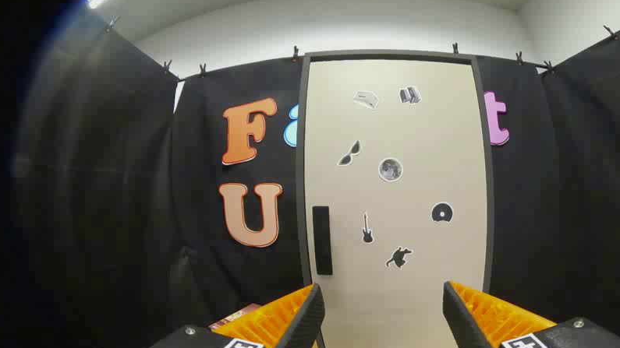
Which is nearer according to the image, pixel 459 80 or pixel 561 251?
pixel 459 80

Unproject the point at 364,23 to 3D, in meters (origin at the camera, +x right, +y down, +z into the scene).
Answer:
(0.264, -1.105, 1.344)

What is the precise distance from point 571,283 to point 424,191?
102.5cm

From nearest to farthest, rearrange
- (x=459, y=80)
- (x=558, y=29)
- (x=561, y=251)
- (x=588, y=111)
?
(x=459, y=80) → (x=588, y=111) → (x=561, y=251) → (x=558, y=29)

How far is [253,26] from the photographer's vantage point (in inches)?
58.59

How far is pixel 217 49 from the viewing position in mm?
1503

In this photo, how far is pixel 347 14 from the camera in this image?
1379mm

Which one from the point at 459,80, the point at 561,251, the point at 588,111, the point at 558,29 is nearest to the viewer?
the point at 459,80

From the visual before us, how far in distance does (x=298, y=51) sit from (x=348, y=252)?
3.614ft

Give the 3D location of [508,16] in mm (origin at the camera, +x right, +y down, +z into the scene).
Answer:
(1394, -1500, 1172)

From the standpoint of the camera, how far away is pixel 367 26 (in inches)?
52.63

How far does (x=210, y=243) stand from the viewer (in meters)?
1.06

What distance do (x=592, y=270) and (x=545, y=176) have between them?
554mm

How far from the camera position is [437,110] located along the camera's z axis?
42.8cm

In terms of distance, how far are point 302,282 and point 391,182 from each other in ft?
2.31

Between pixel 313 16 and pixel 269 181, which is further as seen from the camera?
pixel 313 16

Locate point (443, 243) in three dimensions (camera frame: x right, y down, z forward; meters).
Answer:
(0.236, 0.147, 0.402)

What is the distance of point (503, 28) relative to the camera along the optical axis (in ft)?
3.82

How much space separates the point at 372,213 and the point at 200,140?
0.97m

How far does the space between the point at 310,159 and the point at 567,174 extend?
3.667ft

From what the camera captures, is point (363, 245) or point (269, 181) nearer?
point (363, 245)

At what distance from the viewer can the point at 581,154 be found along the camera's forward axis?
2.007 feet

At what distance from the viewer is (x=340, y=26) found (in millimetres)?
1369
